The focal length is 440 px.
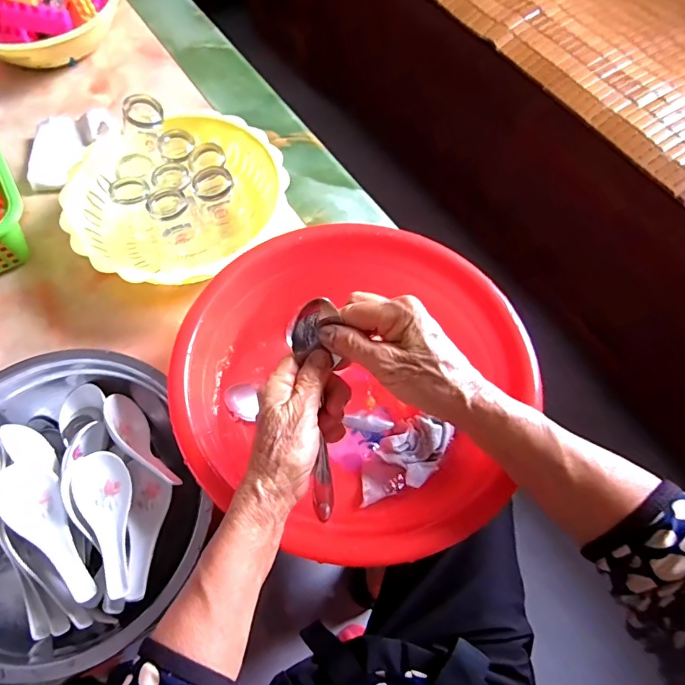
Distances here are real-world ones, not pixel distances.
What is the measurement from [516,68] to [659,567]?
0.830m

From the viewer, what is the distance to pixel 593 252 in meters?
0.841

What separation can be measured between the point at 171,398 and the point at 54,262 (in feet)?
1.013

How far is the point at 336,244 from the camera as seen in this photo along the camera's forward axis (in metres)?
0.458

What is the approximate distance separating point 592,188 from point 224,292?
0.680 metres

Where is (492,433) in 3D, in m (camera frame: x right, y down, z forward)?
(0.096, 0.062, 0.302)

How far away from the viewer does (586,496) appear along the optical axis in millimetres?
295

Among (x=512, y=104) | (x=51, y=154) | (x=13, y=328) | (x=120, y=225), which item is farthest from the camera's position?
(x=512, y=104)

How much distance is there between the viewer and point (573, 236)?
0.865 meters

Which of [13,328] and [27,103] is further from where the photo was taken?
[27,103]

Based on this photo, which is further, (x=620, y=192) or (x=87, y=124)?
(x=620, y=192)

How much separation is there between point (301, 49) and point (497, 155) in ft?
2.585

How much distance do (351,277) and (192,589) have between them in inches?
12.70

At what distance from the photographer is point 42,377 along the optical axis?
39.1 cm

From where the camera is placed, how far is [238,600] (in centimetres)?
25.7

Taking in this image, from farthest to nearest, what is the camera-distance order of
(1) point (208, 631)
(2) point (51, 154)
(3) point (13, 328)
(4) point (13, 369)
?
(2) point (51, 154) → (3) point (13, 328) → (4) point (13, 369) → (1) point (208, 631)

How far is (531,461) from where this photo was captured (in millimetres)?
302

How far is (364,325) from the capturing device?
31.9 centimetres

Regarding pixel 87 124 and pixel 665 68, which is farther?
pixel 665 68

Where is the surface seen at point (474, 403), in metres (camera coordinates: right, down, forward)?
(0.081, 0.041, 0.293)

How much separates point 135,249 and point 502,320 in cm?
41.8

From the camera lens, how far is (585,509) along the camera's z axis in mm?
301

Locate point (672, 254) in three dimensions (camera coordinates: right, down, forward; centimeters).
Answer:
(48.3, -12.2, 74.9)
